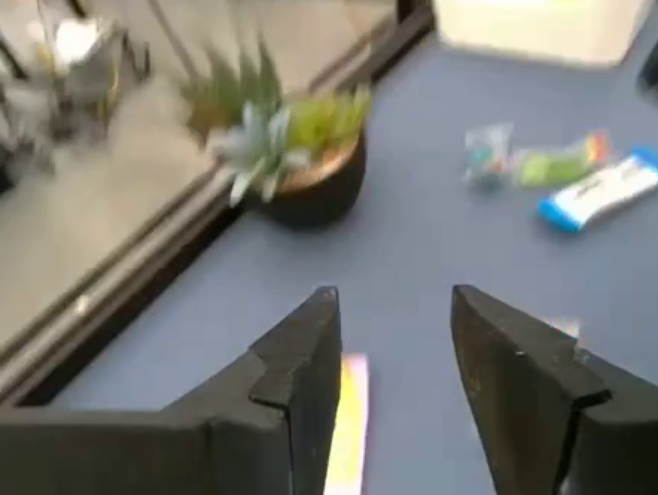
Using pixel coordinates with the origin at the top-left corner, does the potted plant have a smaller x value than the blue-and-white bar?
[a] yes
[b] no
[a]
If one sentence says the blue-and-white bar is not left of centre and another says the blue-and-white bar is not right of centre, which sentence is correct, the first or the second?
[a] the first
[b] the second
[a]
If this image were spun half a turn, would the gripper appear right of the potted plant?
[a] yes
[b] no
[b]
